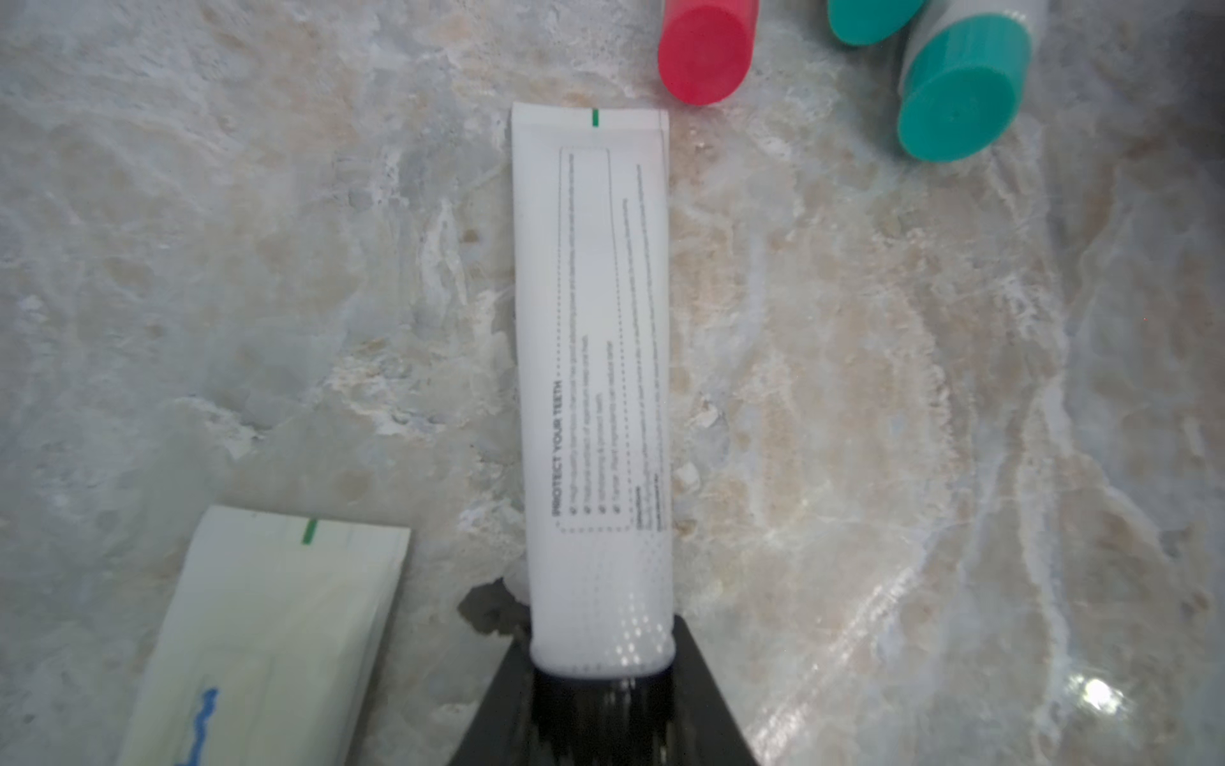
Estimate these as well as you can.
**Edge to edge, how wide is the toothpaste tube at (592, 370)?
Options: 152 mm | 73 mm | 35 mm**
35 mm

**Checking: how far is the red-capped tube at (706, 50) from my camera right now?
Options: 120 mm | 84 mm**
120 mm

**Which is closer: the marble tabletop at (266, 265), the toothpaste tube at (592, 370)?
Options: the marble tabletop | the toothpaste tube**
the toothpaste tube

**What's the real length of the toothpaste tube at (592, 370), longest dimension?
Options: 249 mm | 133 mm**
133 mm

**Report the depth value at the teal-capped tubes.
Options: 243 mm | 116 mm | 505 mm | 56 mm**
116 mm

